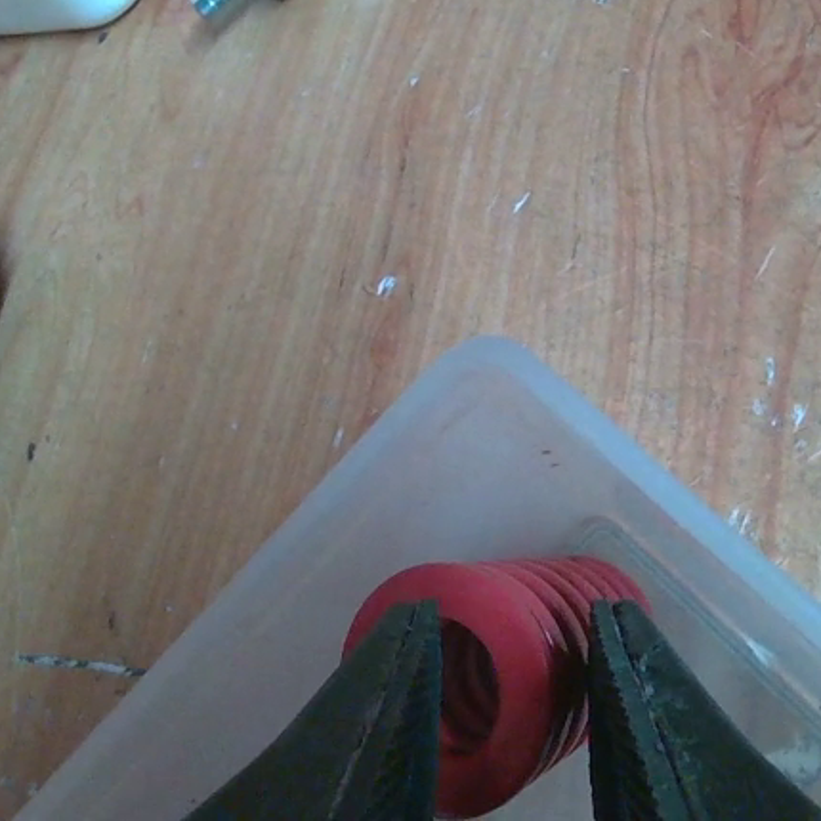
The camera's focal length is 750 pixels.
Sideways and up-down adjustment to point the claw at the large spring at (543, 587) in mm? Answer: That's 4 mm right and 7 mm up.
